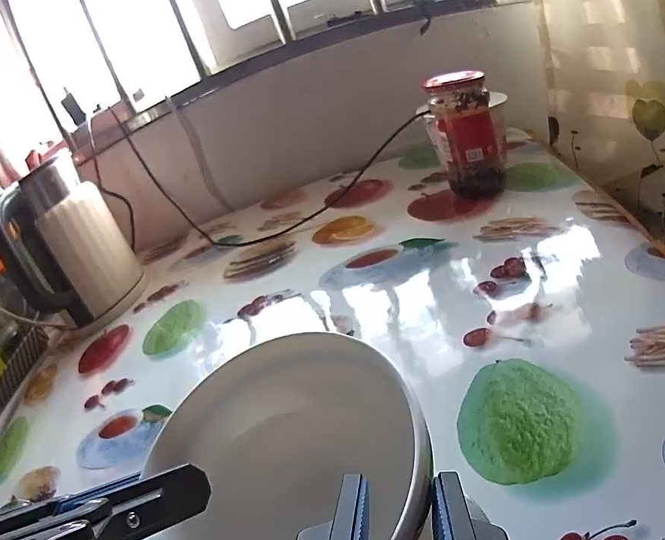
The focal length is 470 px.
Q1. Estimate the camera's range to point (652,265).
A1. 0.295 m

Q2. What's the distance from my viewpoint to point (248,64)?
A2. 0.654 m

Q3. What's the distance to point (636,506) from the camera position?
A3. 0.162 m

Q4. At what distance from the camera does point (406,517) appear?
A4. 0.097 m

